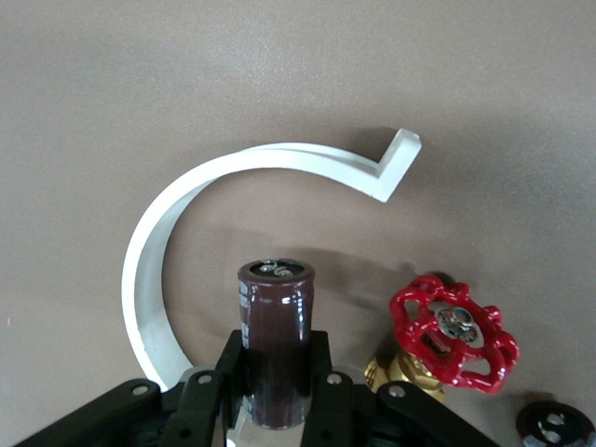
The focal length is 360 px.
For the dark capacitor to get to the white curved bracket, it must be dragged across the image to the left.
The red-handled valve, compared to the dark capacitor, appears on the right side in the image.
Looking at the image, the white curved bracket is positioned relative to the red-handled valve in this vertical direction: up.
